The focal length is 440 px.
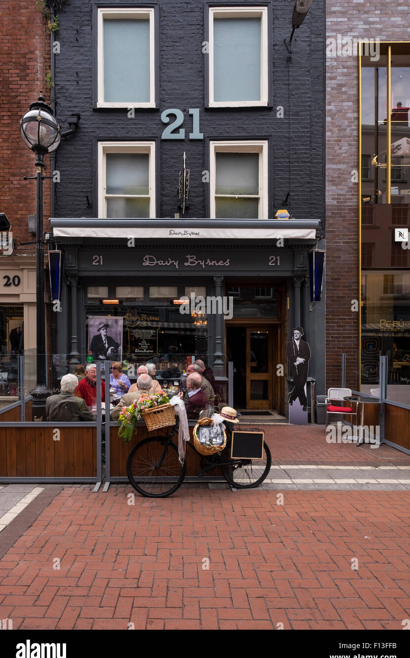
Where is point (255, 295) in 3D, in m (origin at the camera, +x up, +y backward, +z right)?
(0.90, -11.73, 1.33)

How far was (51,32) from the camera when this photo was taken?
36.8 ft

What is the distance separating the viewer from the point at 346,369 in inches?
450

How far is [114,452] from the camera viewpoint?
20.3 feet

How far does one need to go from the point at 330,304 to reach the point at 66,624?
31.8 ft

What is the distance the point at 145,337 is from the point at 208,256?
260 cm

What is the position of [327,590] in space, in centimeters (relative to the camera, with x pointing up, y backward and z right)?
(-214, -360, 100)

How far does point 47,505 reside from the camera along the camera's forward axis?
5399 mm

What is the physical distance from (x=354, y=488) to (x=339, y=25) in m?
11.5

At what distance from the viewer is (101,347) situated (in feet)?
37.1

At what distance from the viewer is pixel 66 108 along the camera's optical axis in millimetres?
11224

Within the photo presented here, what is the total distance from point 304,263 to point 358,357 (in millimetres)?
2843

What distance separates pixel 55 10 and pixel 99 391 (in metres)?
10.5

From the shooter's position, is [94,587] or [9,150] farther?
[9,150]

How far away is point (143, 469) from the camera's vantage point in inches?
233

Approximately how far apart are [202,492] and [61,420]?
223 cm

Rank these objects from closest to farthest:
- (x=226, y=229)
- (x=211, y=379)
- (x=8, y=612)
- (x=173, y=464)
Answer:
(x=8, y=612), (x=173, y=464), (x=211, y=379), (x=226, y=229)

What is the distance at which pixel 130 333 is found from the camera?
37.1ft

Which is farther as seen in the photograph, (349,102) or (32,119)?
(349,102)

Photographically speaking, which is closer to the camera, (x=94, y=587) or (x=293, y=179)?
(x=94, y=587)

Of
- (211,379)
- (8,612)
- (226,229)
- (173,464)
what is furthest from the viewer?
(226,229)

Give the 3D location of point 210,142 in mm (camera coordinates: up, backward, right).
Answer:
(4750, -11260, 140)

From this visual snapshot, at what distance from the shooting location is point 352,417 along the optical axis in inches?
366
